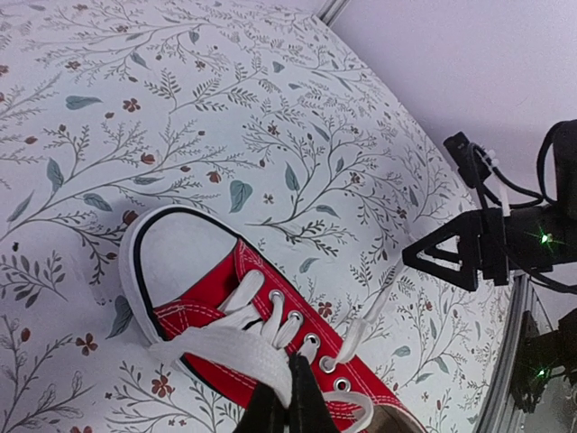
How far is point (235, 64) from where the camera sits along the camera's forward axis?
336 mm

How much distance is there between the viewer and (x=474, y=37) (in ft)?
1.43

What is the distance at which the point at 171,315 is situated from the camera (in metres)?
0.14

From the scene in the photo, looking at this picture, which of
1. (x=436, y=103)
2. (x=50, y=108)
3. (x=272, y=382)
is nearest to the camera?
(x=272, y=382)

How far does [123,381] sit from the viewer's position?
13.9 centimetres

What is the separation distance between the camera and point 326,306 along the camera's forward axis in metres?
0.23

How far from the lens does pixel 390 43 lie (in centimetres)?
55.6

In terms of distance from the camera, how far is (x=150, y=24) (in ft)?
0.98

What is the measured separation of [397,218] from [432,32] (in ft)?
1.39

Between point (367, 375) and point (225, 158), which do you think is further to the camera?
point (225, 158)

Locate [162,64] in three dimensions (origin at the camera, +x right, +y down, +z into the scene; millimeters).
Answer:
(-127, -152, 275)

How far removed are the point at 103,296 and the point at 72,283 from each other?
21 millimetres

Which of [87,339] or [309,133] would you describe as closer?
[87,339]

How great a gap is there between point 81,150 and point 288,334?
19.2 cm

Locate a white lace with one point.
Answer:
[235, 346]

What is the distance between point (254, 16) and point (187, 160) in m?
0.34

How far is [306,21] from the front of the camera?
53.4 centimetres

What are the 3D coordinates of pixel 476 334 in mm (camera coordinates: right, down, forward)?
(245, 156, 322)
